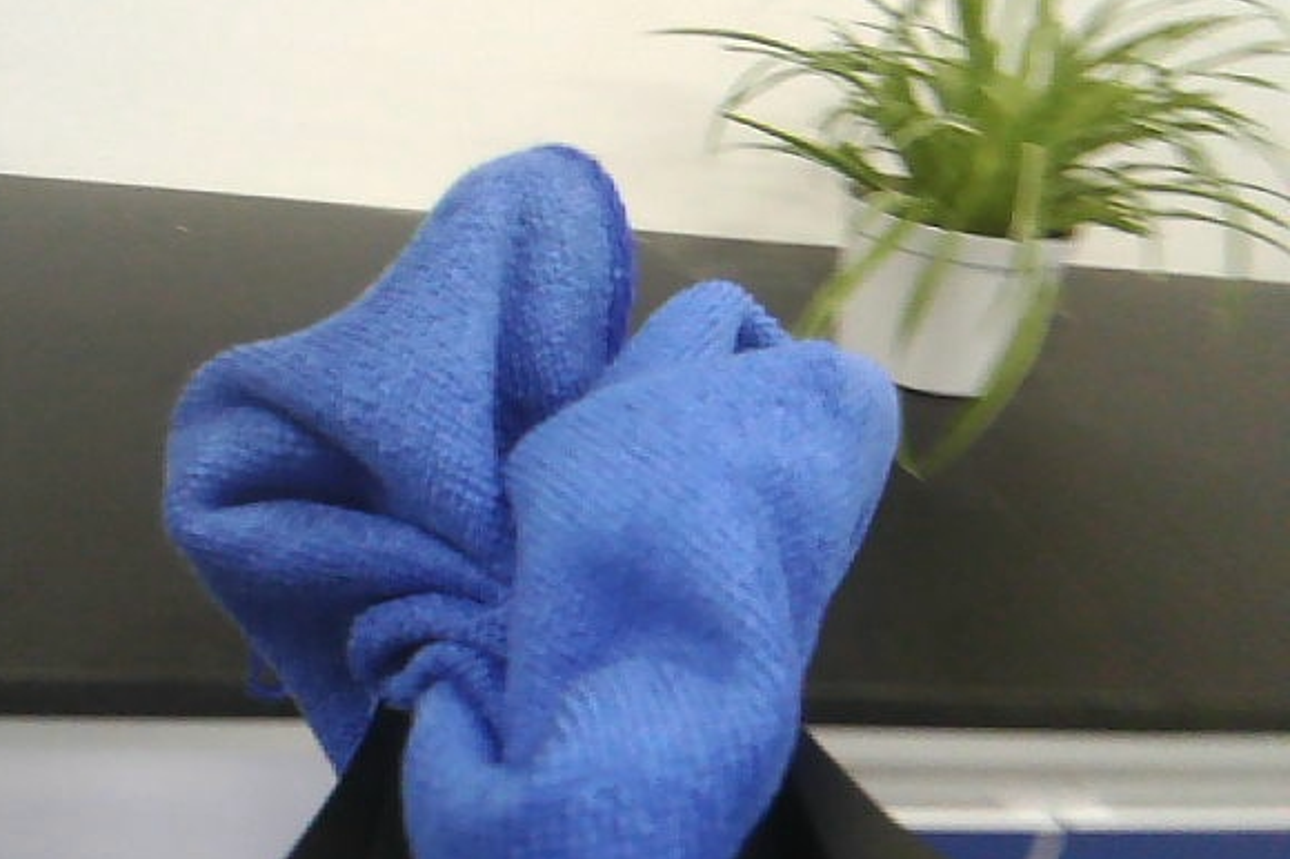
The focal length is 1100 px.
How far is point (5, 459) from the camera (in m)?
0.624
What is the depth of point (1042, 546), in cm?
67.0
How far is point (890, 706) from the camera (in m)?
0.538
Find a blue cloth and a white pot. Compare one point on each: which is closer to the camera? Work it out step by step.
Blue cloth: pixel (534, 584), depth ≈ 9.1 cm
White pot: pixel (941, 321), depth ≈ 82.9 cm
Comparison: 9.1 < 82.9
Closer to the camera: blue cloth
